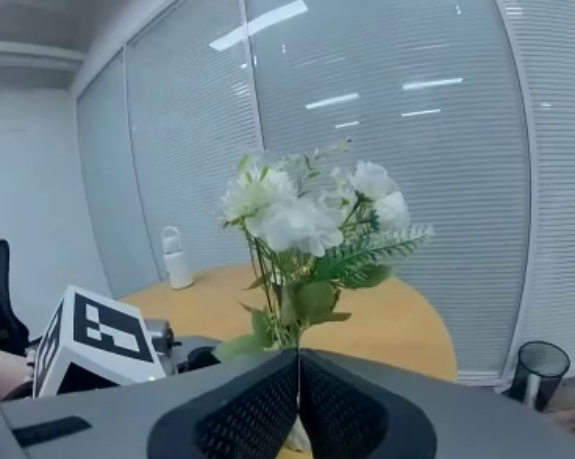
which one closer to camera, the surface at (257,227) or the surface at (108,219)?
Should be the surface at (257,227).
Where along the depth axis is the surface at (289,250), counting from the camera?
I'd say 165 mm.
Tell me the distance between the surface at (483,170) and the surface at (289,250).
About 911 mm, straight-line.
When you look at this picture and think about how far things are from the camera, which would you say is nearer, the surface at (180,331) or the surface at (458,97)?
The surface at (180,331) is closest.
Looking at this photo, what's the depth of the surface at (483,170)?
About 689 mm from the camera.
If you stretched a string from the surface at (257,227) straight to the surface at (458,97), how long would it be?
Somewhere around 940 mm.
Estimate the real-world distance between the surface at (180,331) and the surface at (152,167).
That's roughly 1281 mm.
